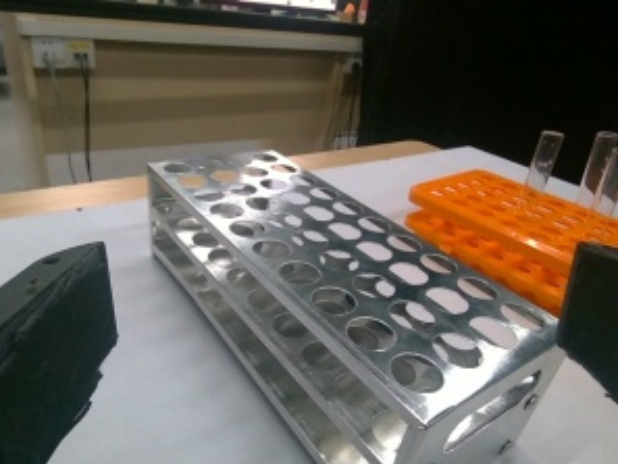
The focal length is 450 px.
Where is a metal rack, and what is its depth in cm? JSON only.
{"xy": [398, 356], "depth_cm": 16.4}
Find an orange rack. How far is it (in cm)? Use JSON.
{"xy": [512, 229], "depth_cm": 34.0}
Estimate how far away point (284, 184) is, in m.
0.298
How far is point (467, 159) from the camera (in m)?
0.660
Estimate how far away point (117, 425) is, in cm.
21.2
